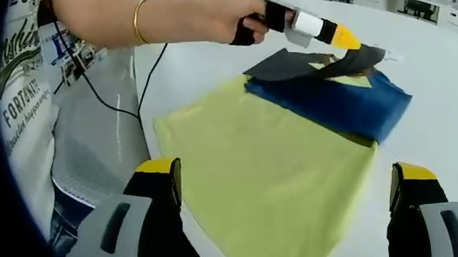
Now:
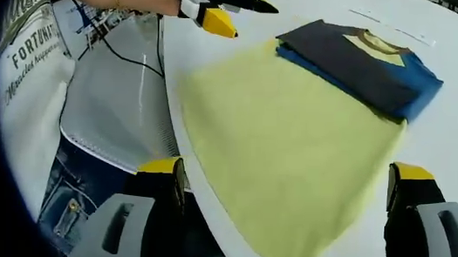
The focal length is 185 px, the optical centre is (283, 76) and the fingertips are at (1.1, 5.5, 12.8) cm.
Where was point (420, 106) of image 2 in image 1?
[390, 125]
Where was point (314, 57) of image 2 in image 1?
[282, 90]
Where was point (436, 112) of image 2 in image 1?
[407, 128]
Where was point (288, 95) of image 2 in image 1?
[259, 131]
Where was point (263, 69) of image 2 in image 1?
[233, 107]
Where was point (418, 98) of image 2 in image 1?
[387, 117]
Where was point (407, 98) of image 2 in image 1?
[376, 119]
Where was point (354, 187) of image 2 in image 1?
[334, 210]
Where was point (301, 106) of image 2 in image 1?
[273, 141]
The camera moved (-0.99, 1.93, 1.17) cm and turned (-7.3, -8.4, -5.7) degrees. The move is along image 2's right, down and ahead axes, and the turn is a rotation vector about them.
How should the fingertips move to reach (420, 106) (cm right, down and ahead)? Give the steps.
Same point in image 1: (390, 125)
Lens distortion: too large to triangulate
Depth ≈ 22.5 cm
Right of the camera ≈ 21.2 cm
Down from the camera ≈ 4.7 cm
From the fingertips = (right, down, depth) − fingertips = (21.2, 4.7, 22.5) − (1.1, 5.5, 12.8) = (20.1, -0.8, 9.7) cm
Between the fingers? no
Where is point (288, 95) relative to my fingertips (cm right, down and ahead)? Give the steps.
Same point in image 1: (259, 131)
Lens distortion: too large to triangulate
Depth ≈ 28.5 cm
Right of the camera = (x − centre x) × depth ÷ focal length = (288 − 283) × 28.5 ÷ 185 = 0.8 cm
Down from the camera = (y − centre y) × depth ÷ focal length = (95 − 76) × 28.5 ÷ 185 = 2.9 cm
From the fingertips = (right, down, depth) − fingertips = (0.8, 2.9, 28.5) − (1.1, 5.5, 12.8) = (-0.3, -2.6, 15.7) cm
Between the fingers? no
